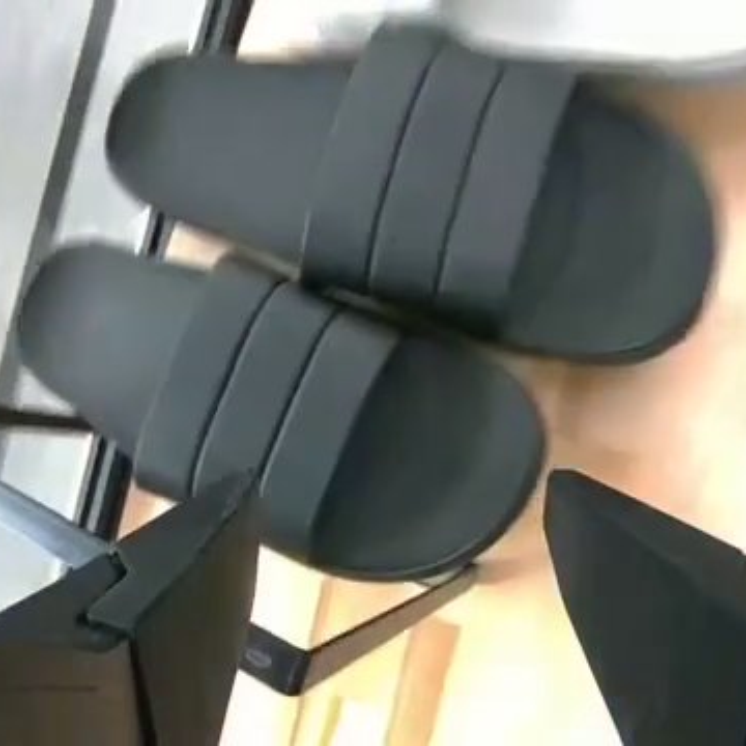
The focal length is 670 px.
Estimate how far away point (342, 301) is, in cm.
26.0
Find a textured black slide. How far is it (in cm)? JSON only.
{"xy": [465, 193], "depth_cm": 24.7}
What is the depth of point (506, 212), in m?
0.24
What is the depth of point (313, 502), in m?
0.25
